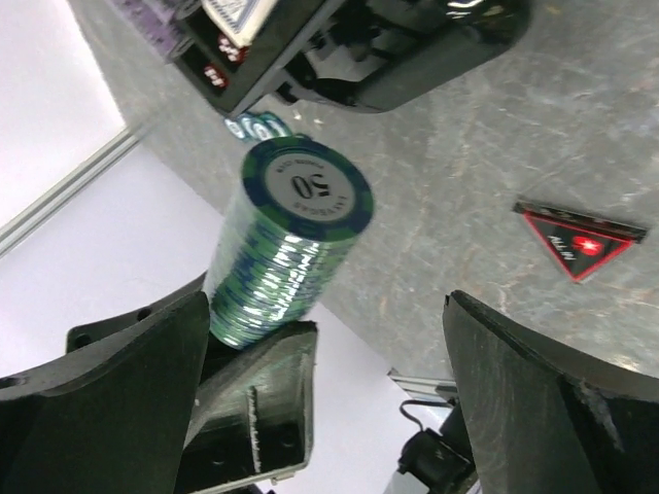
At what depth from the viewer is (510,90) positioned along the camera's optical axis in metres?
0.215

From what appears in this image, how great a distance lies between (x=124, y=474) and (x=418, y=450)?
558mm

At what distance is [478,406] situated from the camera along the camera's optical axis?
11.3 centimetres

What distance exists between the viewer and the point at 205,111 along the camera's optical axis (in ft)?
1.664

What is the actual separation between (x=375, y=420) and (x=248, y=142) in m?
0.632

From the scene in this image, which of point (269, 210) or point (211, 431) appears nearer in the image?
point (269, 210)

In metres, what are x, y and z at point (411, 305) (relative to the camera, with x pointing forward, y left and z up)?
(0.526, -0.097, -0.069)

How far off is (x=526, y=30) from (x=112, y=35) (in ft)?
1.686

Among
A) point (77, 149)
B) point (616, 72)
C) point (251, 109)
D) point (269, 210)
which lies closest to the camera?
point (269, 210)

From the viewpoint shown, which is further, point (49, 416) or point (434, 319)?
point (434, 319)

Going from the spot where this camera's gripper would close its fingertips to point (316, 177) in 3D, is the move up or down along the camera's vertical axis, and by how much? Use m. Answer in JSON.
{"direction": "up", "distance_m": 0.037}

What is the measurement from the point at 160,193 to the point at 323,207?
858mm

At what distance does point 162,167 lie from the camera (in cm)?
91.7

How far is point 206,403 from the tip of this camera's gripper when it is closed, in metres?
0.058

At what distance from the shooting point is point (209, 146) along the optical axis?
59.4 cm

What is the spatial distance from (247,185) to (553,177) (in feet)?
0.615

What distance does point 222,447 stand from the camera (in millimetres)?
190

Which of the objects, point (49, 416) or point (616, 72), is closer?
point (49, 416)

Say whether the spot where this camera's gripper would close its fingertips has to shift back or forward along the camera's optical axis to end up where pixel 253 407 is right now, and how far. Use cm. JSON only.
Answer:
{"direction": "forward", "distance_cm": 2.8}

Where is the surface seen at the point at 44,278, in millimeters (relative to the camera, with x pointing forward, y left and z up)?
(823, 530, -59)

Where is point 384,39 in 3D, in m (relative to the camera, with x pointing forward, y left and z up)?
(0.215, -0.027, 0.101)

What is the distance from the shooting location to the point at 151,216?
889 mm

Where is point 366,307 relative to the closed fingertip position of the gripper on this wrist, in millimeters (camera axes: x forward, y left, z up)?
(516, -56, -73)

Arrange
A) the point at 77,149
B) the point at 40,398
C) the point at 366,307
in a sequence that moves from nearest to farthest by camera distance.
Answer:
the point at 40,398 < the point at 366,307 < the point at 77,149

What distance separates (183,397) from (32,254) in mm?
878

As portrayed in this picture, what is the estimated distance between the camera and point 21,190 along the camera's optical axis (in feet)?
2.561

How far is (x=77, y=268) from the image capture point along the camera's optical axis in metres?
0.839
